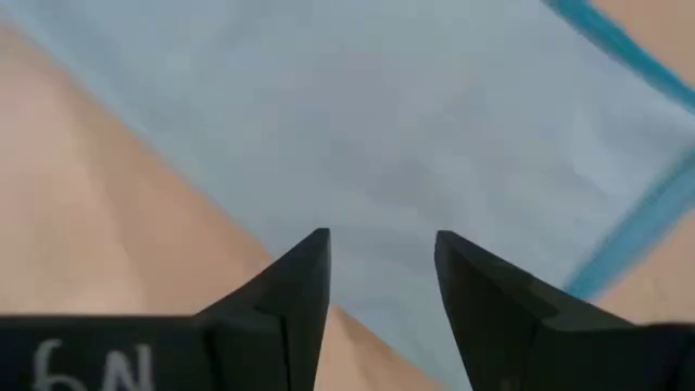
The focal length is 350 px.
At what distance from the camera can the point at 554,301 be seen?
6.5 centimetres

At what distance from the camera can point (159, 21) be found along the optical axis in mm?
162

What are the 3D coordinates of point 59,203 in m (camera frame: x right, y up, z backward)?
(-0.141, -0.003, -0.171)

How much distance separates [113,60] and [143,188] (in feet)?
0.20

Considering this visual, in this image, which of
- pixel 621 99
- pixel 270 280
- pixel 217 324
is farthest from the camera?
pixel 621 99

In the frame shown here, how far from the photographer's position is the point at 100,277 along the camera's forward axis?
17.2 centimetres

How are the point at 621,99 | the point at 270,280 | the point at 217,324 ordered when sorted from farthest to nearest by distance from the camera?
the point at 621,99 > the point at 270,280 > the point at 217,324

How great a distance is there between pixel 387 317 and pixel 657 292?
122 millimetres

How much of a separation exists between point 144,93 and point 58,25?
5.3 cm

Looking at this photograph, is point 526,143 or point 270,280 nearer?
point 270,280

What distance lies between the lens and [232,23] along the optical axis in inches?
6.30

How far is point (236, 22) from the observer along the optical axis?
160 millimetres

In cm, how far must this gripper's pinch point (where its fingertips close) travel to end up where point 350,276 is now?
6.0

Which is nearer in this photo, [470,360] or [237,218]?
[470,360]

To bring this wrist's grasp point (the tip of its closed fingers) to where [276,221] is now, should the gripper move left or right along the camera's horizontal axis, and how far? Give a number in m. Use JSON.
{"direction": "left", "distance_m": 0.044}

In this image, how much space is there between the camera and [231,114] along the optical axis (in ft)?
0.54

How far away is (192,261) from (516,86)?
6.69 inches

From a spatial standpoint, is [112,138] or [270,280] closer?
[270,280]

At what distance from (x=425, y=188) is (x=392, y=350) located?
7.8 centimetres

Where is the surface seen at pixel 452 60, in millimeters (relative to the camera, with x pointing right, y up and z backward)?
(47, 60, -156)

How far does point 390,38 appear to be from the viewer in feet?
0.51

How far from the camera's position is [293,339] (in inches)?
2.91

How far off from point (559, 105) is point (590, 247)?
0.07 metres

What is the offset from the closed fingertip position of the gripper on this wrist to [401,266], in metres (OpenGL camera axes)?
(0.015, -0.014, -0.054)

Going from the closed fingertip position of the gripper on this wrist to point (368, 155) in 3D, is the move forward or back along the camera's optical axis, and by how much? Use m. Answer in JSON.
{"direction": "forward", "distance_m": 0.052}

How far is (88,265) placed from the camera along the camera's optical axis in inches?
6.78

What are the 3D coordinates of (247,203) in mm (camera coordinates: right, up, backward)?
(-47, -3, -165)
